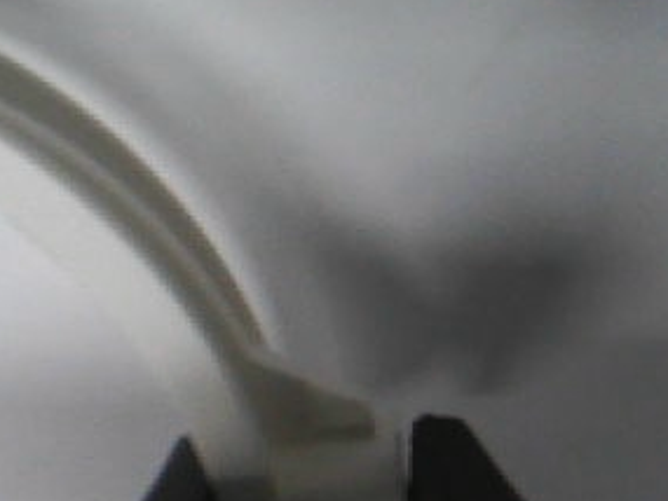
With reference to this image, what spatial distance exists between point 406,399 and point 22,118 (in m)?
0.058

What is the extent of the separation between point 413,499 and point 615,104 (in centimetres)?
5.1

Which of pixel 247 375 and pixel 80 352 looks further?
pixel 80 352

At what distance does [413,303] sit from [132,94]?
1.61 inches

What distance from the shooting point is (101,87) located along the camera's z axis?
132 millimetres

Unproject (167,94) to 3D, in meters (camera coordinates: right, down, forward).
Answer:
(-0.019, -0.018, 0.132)

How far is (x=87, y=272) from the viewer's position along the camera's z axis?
108 mm

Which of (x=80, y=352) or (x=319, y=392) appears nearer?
(x=319, y=392)

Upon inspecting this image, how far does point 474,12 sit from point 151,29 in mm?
36

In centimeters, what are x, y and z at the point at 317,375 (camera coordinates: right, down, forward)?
(-0.2, 1.5, 14.1)

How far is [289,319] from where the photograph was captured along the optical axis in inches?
5.49

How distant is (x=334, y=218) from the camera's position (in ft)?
0.441

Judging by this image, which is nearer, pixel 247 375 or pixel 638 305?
pixel 247 375

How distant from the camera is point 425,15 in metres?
0.126

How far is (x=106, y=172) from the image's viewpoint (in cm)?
11.3

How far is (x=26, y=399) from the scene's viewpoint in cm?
14.5

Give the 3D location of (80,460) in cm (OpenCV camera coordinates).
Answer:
(-3.2, 2.6, 14.6)

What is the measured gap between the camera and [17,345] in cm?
14.2

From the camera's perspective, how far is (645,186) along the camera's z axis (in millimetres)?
130

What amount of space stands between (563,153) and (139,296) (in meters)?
0.051

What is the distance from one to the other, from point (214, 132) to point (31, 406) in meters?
0.043
